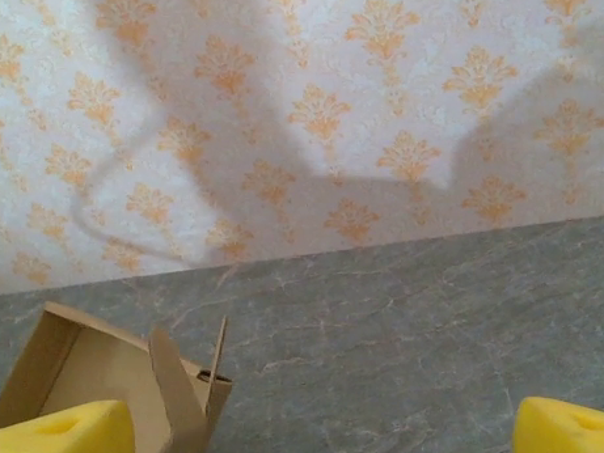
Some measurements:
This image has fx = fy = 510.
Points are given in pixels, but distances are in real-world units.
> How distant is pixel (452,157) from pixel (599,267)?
About 16.0cm apart.
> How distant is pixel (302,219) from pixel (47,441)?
About 47.6cm apart.
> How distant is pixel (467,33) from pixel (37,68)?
About 39.6cm apart.
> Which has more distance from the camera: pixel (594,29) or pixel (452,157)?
I'd go with pixel (452,157).
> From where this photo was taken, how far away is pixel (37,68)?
It's roughly 49.7cm from the lens.
